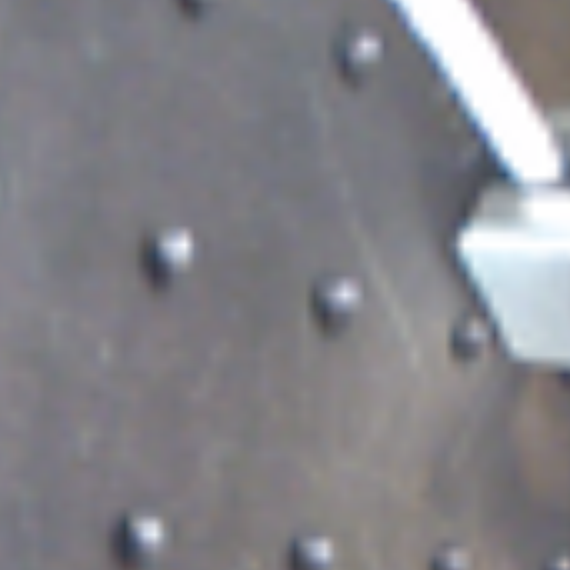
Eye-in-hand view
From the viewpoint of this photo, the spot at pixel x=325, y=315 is 13.2cm away.
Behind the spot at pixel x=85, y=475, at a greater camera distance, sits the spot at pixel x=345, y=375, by 2.1cm.
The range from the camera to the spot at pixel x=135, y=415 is 11.6cm.
